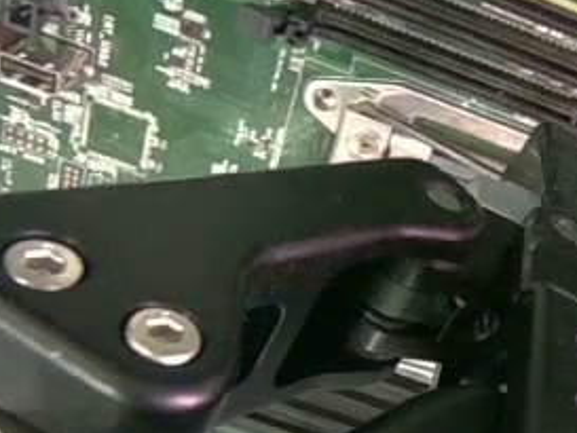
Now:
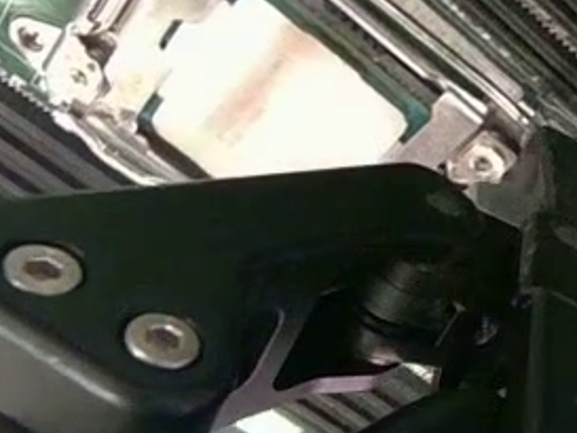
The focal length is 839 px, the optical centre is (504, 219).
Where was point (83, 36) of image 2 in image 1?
hidden
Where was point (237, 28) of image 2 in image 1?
hidden
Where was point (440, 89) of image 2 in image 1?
out of view
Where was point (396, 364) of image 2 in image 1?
on the gripper
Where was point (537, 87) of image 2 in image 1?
out of view
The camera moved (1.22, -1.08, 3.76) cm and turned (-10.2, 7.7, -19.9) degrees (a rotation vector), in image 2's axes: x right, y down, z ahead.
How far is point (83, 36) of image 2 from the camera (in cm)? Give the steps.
Same point in image 1: hidden, so can't triangulate
Estimated depth ≈ 16.3 cm
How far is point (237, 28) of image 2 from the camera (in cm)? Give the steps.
Same point in image 1: hidden, so can't triangulate
Estimated depth ≈ 15.4 cm
